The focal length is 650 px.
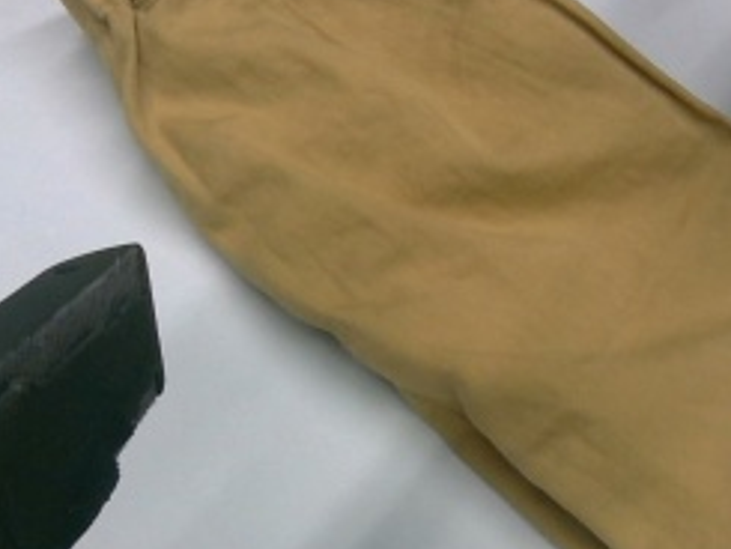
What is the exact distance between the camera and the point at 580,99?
0.229 meters

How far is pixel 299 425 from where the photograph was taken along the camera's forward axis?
0.581 ft

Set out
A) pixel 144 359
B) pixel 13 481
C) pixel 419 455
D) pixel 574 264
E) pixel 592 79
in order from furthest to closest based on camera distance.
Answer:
1. pixel 592 79
2. pixel 574 264
3. pixel 419 455
4. pixel 144 359
5. pixel 13 481

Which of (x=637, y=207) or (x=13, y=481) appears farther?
(x=637, y=207)

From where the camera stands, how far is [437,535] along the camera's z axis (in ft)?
0.535

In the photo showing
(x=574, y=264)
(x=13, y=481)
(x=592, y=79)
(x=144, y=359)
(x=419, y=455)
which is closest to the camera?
(x=13, y=481)

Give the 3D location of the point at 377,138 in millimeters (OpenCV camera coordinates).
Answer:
(4, -44, 211)

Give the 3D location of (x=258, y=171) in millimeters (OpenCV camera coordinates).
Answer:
(-32, -31, 199)

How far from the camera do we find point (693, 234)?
0.216 m

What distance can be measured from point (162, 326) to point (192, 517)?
2.21 inches

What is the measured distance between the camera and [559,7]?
237mm

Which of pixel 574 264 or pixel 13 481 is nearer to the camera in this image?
pixel 13 481

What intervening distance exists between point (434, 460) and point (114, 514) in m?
0.081

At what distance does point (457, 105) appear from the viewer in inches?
8.92

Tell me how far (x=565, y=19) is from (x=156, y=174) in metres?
0.156

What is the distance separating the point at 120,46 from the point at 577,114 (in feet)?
0.512

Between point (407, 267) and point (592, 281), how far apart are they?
2.38 inches

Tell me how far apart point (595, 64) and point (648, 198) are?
0.174 ft

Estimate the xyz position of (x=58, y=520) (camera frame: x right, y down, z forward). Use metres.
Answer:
(-0.032, 0.026, 0.069)

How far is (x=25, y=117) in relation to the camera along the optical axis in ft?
0.760

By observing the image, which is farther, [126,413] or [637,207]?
[637,207]

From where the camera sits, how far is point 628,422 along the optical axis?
180 millimetres

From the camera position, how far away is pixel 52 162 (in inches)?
8.72
